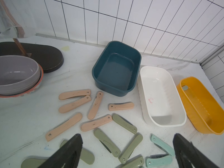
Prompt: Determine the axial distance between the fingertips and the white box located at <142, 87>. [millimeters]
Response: 253 mm

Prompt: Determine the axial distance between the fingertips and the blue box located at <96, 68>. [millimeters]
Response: 279 mm

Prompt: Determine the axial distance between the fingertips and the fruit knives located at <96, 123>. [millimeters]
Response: 154 mm

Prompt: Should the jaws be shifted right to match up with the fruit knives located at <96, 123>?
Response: No

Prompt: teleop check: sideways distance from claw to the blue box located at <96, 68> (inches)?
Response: 4.2 in to the left

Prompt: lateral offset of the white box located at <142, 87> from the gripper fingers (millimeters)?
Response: 67 mm to the right

